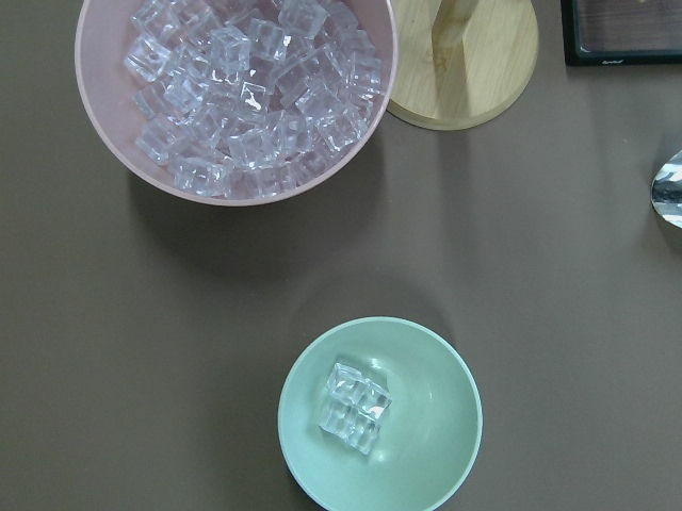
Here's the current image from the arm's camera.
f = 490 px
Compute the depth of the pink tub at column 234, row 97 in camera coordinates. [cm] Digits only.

35.3

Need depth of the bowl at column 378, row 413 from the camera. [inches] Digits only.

14.7

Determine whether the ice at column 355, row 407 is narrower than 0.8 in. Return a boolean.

False

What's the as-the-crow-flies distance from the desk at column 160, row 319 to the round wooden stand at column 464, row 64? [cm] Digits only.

31.5

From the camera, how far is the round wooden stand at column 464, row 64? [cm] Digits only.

39.4

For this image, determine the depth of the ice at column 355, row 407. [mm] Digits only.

373

